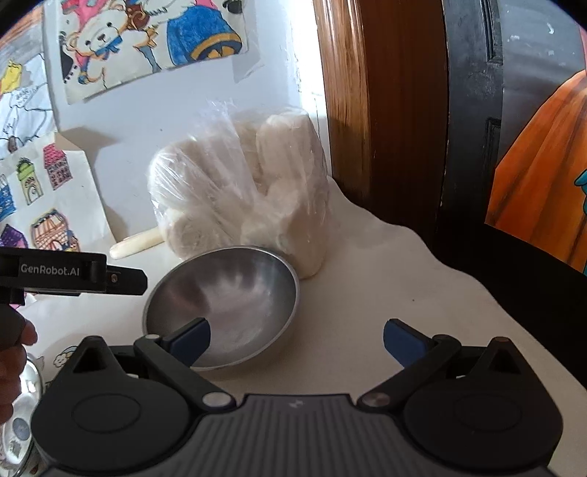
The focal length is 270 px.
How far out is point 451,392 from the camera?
5.2 cm

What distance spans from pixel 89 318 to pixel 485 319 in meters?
0.42

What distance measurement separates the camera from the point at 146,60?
246 millimetres

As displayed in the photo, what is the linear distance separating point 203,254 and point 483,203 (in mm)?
500

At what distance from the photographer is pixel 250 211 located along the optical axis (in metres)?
0.24

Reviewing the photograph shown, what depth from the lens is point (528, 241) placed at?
383 millimetres

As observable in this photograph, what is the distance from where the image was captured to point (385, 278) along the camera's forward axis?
254 mm

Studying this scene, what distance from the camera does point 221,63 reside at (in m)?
0.30

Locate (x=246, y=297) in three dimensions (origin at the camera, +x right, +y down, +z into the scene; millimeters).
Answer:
(-42, 36, 222)

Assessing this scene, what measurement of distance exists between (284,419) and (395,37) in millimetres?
419

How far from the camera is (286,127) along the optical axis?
0.831ft

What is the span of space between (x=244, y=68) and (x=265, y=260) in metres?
0.30

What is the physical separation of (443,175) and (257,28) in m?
0.43

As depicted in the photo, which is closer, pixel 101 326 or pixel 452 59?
pixel 101 326

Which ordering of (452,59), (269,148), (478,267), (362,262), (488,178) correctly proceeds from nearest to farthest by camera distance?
(269,148) → (362,262) → (452,59) → (488,178) → (478,267)

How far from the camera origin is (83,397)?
4.2 centimetres

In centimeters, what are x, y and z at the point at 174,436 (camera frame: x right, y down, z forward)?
(-2.3, 3.5, 4.0)

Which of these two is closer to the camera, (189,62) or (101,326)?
(101,326)

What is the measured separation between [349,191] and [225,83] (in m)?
0.25

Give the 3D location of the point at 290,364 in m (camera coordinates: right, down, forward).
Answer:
(-0.005, 0.085, 0.198)

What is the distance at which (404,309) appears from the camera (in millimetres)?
222

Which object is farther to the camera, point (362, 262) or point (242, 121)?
point (362, 262)

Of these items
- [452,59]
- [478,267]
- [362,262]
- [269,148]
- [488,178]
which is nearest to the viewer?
[269,148]
